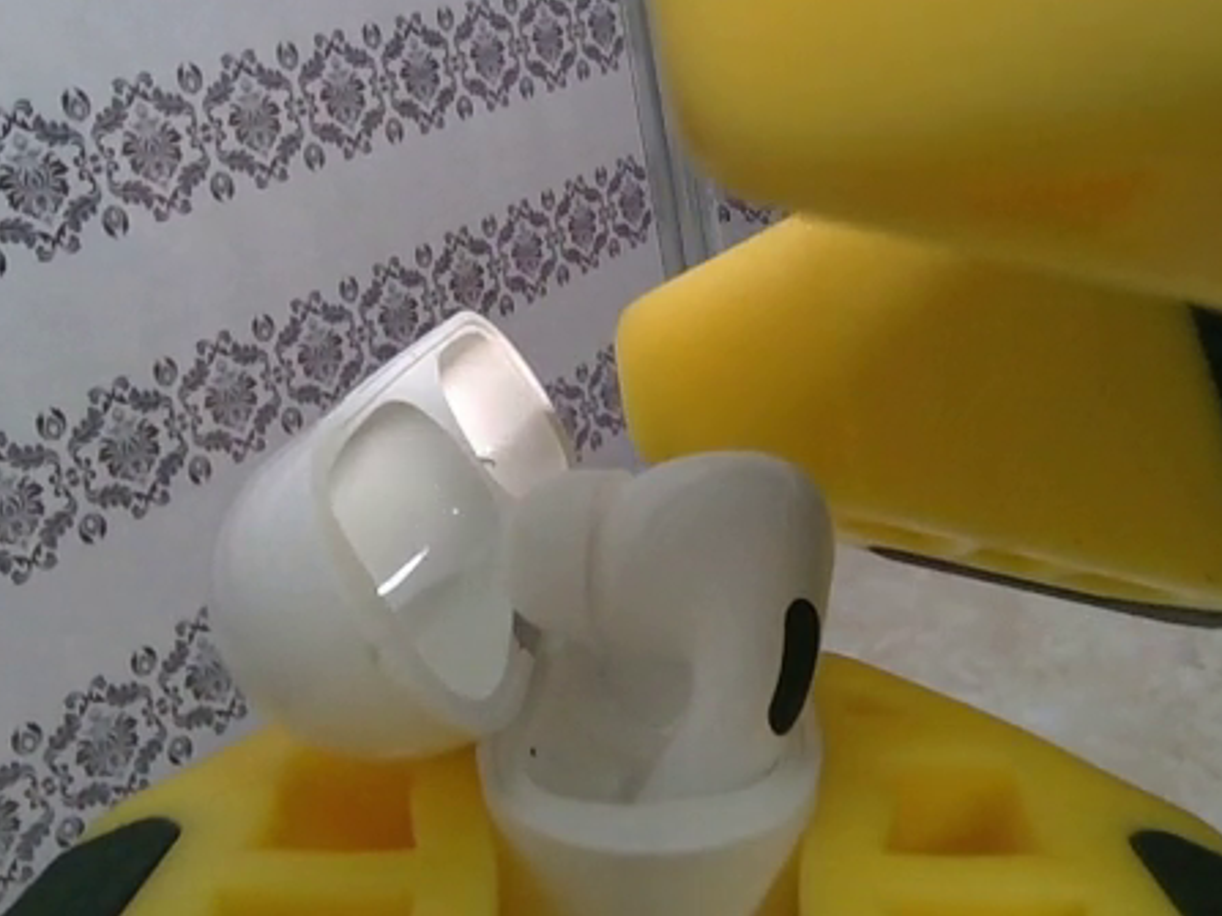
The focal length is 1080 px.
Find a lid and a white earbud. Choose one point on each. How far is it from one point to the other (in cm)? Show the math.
Lid: pixel (362, 602), depth ≈ 5.6 cm
White earbud: pixel (690, 570), depth ≈ 6.7 cm
Gap in the image plane ≈ 1.8 cm
Depth gap = 6.7 - 5.6 = 1.1 cm
Total distance = √(gap in the image plane² + depth gap²) = √(1.8² + 1.1²) = 2.1 cm
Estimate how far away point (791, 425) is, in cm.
9.6
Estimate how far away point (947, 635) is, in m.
0.605
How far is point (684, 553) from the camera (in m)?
0.068
